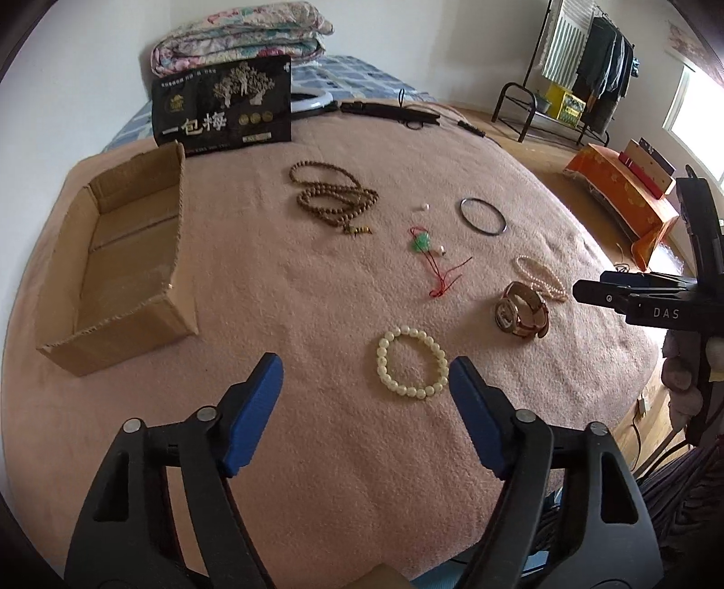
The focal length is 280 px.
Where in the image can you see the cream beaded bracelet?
(411, 363)

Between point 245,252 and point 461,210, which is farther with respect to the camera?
point 461,210

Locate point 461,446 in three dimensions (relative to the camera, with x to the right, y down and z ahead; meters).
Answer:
(0.075, 0.121, 0.176)

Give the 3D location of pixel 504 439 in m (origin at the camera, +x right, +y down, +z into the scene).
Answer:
(0.039, 0.043, 0.062)

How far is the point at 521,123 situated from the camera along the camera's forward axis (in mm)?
1800

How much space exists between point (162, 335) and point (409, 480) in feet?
0.697

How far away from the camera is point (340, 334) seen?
0.220 m

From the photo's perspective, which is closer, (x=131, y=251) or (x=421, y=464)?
(x=421, y=464)

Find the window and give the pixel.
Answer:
(695,104)

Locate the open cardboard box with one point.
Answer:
[177,313]

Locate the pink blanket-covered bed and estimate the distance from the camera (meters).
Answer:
(317,453), 0.165 meters

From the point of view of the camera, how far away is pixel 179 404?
166mm

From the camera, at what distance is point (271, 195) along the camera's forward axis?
12.29 inches

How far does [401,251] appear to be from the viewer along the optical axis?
28.0 cm

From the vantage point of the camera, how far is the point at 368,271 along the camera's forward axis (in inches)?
10.22

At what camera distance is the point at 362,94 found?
2.130ft

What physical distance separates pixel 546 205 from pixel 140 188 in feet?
2.101

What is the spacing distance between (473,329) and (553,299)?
129 millimetres

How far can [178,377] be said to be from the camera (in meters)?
0.179

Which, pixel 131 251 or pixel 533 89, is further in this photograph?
pixel 533 89

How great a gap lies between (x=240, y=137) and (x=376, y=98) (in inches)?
15.36
